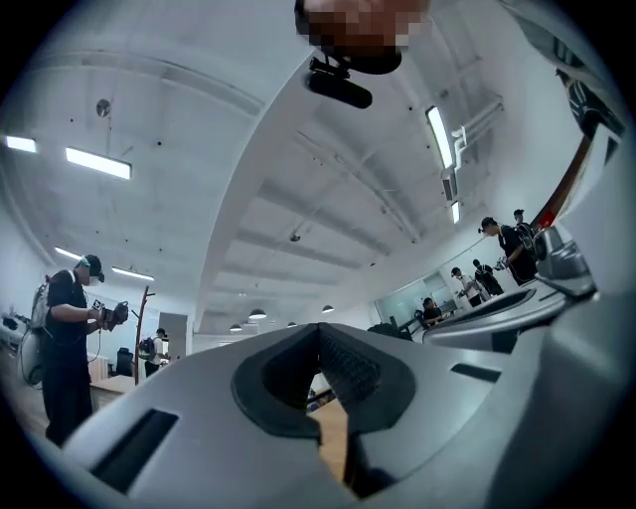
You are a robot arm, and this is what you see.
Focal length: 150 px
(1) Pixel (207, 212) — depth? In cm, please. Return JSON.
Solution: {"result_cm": 255}
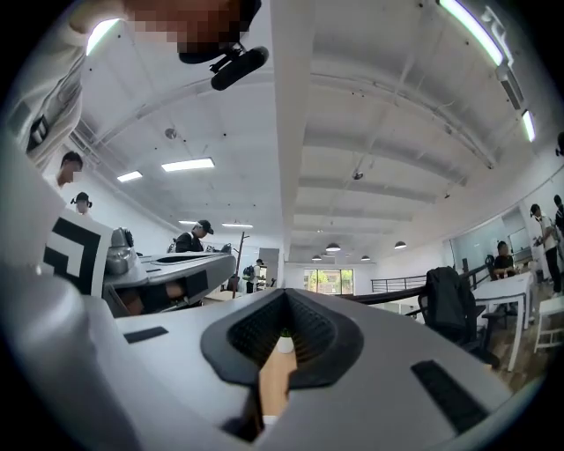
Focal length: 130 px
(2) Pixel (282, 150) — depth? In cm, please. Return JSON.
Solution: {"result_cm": 102}
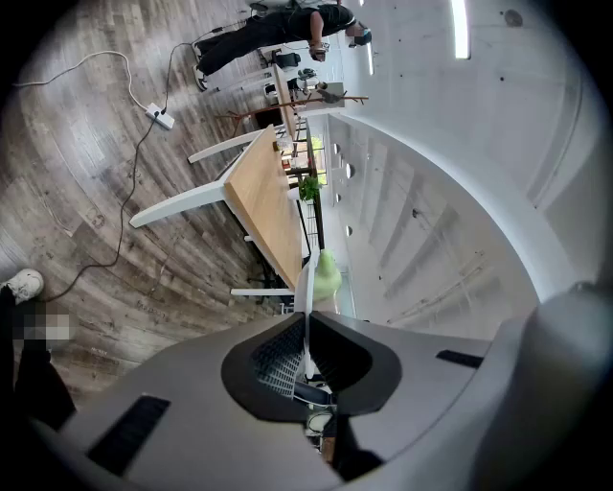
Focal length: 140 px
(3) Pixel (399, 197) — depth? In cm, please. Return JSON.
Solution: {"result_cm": 403}
